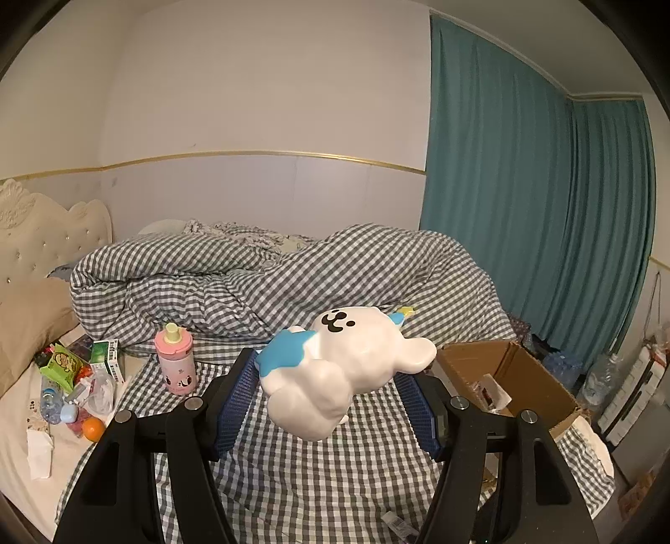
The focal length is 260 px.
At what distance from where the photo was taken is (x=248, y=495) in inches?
11.45

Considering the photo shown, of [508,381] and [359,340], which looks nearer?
[359,340]

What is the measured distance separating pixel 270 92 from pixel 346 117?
44.1 cm

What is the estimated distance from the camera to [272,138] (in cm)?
118.3

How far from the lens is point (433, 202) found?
140.6cm

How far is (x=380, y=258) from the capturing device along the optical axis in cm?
58.3

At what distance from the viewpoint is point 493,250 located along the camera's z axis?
1.575m

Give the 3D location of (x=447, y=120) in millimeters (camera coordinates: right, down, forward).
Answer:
(737, -1005, 1198)

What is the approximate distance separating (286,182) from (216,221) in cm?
43.8

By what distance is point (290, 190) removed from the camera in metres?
1.288

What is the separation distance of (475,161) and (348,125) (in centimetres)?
85.4

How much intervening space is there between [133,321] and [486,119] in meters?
2.071

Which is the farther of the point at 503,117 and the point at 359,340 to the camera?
the point at 503,117

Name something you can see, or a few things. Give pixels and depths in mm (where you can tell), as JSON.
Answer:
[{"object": "open brown cardboard box", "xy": [532, 376], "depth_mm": 404}, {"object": "orange fruit", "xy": [93, 429]}]

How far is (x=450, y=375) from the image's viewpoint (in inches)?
16.07

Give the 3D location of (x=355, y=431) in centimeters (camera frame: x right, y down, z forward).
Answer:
(5.8, 27.9, 44.1)

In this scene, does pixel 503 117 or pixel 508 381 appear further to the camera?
pixel 503 117

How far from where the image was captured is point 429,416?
0.071m
